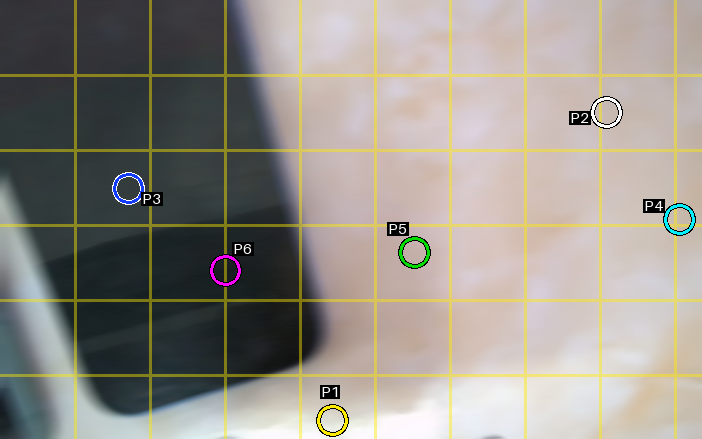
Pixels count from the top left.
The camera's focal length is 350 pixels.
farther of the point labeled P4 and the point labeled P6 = the point labeled P4
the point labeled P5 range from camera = 113 millimetres
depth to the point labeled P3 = 97 millimetres
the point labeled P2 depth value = 118 millimetres
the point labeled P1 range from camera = 112 millimetres
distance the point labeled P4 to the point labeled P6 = 152 millimetres
